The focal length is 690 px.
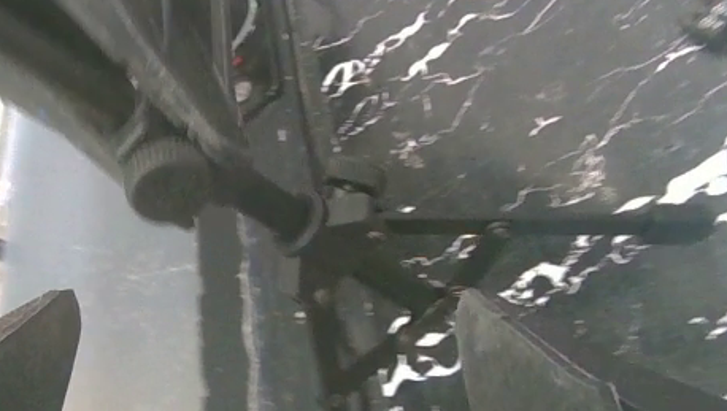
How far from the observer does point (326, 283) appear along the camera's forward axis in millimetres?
223

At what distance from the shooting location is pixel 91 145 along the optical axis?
179 mm

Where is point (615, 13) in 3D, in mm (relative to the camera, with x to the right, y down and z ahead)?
(127, -98, 372)

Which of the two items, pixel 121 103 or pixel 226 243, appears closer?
pixel 121 103

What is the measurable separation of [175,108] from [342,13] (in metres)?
0.375

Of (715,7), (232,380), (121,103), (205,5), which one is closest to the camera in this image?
(121,103)

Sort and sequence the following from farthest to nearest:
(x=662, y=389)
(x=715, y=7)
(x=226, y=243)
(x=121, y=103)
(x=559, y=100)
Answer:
(x=226, y=243) > (x=559, y=100) > (x=715, y=7) > (x=121, y=103) > (x=662, y=389)

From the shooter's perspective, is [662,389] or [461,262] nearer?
[662,389]

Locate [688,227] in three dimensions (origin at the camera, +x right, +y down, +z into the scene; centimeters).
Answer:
(13.6, 1.0, 31.0)

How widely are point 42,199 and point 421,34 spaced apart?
55.3 centimetres

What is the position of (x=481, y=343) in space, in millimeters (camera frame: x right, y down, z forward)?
(22, 26, 135)

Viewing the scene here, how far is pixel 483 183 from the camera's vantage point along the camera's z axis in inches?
15.18

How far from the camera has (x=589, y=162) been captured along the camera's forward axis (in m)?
0.350

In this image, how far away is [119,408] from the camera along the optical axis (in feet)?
1.745

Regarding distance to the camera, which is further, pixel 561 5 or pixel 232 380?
pixel 232 380

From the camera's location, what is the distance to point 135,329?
0.557 metres

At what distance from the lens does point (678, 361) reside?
29.2 centimetres

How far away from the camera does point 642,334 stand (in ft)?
1.000

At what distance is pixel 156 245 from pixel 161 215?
435 millimetres

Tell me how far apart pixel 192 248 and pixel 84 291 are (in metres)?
0.171

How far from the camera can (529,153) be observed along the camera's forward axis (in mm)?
374

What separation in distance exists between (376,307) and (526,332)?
29.1 centimetres

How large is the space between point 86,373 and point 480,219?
39.9 cm
